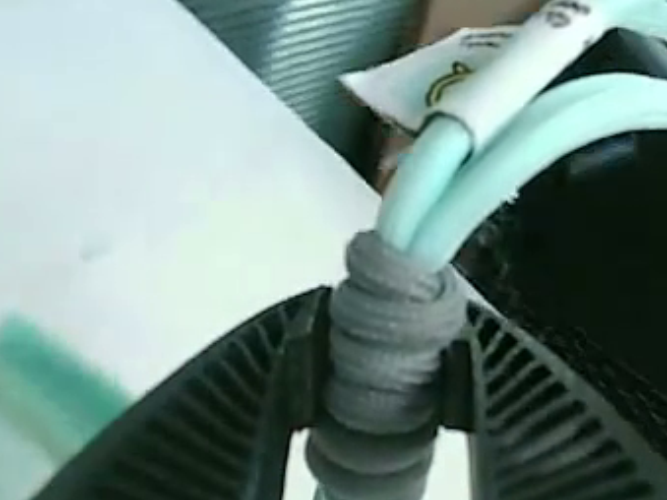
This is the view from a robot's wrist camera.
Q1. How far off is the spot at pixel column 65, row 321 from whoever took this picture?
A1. 0.495 metres from the camera.

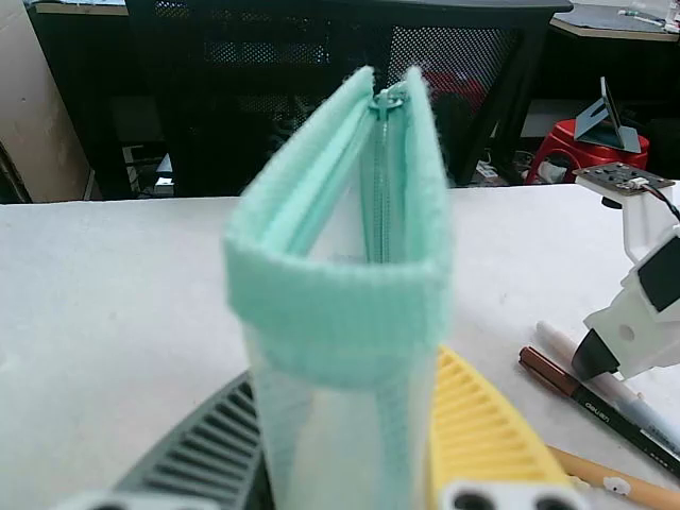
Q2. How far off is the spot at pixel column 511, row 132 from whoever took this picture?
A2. 2.270 metres from the camera.

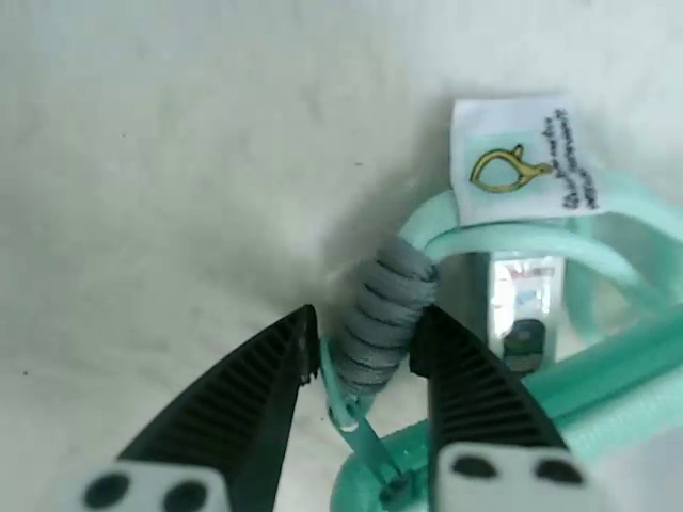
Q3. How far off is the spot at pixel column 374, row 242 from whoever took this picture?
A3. 0.124 metres from the camera.

